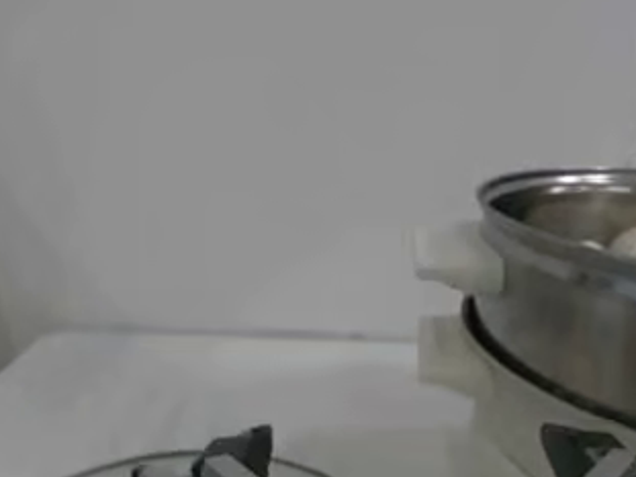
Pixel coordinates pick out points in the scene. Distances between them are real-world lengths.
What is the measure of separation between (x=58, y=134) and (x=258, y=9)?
0.234 metres

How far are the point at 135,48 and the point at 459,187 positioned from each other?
340 millimetres

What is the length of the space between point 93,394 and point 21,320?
0.190 metres

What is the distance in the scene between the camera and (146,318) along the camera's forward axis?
2.407 ft

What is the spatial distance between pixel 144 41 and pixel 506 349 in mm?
480

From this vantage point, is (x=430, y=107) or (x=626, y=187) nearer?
(x=626, y=187)

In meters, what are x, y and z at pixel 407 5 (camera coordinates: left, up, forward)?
(-0.085, 0.216, 0.635)

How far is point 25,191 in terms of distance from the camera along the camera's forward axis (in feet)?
2.327

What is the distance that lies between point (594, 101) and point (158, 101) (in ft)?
1.391

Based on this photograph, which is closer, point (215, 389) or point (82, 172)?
point (215, 389)

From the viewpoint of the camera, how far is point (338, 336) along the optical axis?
72.3cm

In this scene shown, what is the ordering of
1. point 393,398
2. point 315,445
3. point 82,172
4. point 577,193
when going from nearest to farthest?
point 577,193 < point 315,445 < point 393,398 < point 82,172

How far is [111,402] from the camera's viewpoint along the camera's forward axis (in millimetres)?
589

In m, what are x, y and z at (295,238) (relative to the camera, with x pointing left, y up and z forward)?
(0.022, -0.001, 0.701)

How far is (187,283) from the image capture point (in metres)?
0.721

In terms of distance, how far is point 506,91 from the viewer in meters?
0.647

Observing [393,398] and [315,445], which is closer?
[315,445]

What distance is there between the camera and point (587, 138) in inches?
25.64

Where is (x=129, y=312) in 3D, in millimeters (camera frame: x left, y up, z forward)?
(199, -80, 734)

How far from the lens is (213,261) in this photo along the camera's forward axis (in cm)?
71.3

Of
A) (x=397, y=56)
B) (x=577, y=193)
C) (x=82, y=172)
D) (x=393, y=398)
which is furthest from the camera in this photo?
(x=82, y=172)

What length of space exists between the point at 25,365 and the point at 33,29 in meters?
0.318

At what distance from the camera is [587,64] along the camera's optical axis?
2.077ft
